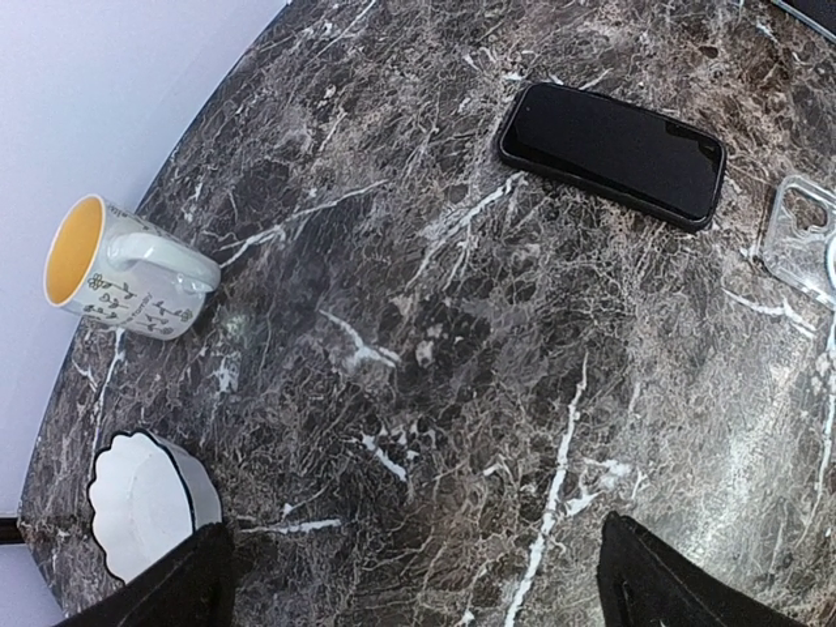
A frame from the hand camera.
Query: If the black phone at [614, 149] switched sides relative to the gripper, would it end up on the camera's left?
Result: yes
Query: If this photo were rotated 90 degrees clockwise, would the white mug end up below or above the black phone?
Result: above
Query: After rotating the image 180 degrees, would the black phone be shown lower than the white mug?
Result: yes
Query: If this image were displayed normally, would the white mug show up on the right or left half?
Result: left
